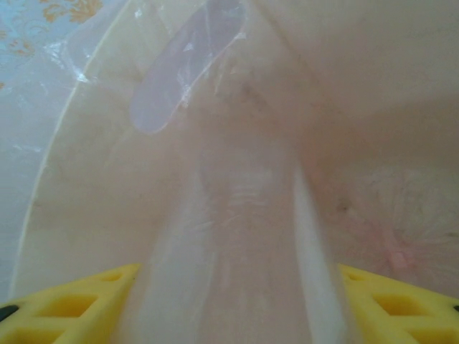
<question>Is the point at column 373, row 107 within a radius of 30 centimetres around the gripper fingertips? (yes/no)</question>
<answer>Yes</answer>
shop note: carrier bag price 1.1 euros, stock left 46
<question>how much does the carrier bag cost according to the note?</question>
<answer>1.1 euros</answer>
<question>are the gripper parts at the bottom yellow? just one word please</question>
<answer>yes</answer>
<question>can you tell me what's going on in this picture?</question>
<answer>it's a blurry close-up of crinkled, see-through beige plastic that looks like a bag, filling most of the view. yellow gripper parts show at the bottom corners, and there's a bit of pale bluish material with a gold pattern at the top left.</answer>
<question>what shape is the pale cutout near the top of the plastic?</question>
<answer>a long rounded oval</answer>
